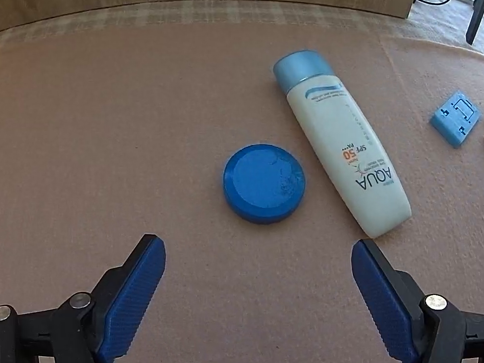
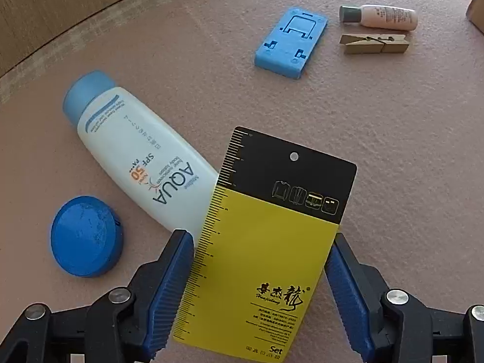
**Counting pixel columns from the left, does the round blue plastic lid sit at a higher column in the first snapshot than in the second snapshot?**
yes

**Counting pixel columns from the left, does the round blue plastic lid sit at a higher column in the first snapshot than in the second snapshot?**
yes

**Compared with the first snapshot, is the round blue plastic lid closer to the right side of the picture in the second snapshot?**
no

